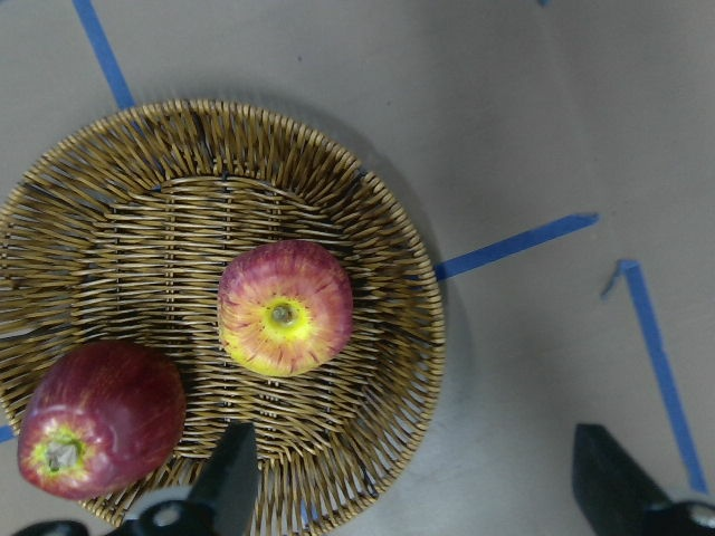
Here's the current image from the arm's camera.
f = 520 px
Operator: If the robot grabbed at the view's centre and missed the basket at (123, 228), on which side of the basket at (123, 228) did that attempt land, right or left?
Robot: Right.
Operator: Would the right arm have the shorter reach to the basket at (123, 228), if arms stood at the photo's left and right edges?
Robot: No.
